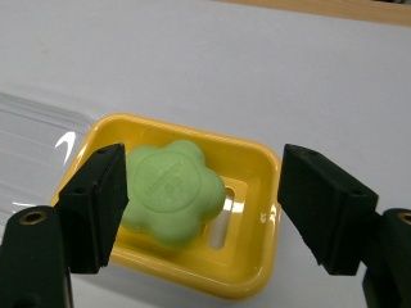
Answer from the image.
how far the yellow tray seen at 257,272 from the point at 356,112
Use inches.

6.8

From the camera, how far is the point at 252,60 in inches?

10.8

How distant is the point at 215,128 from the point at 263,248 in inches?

4.3

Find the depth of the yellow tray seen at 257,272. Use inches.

5.7

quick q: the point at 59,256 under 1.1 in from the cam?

No.

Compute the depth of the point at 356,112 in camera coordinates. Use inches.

9.7

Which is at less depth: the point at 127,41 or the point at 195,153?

point at 195,153

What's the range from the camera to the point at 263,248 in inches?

6.0

